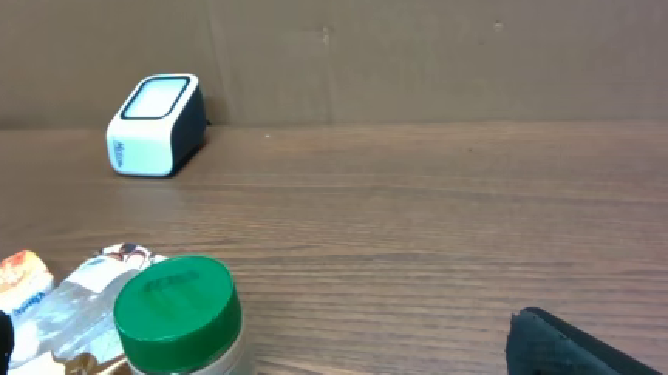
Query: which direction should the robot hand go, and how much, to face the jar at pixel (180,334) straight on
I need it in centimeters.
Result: left 4.4 cm; down 11.1 cm
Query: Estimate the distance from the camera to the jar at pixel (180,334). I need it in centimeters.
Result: 24.2 cm
